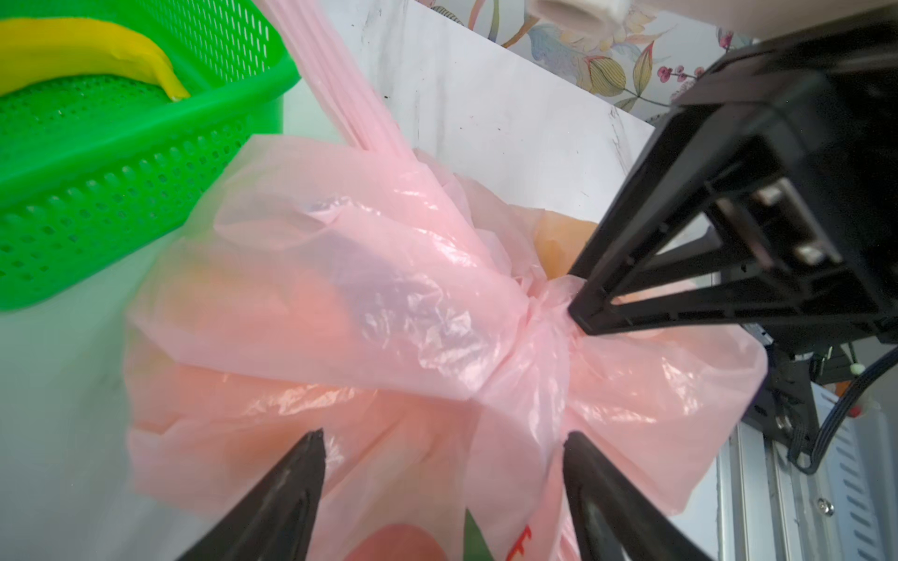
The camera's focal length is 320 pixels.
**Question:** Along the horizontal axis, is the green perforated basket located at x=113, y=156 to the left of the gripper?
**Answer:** Yes

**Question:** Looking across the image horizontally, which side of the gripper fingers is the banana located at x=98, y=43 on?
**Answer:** Left

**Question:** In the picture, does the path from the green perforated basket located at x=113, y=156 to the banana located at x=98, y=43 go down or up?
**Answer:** Up

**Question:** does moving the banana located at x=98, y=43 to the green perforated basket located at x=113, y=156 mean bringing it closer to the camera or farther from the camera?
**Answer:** Closer

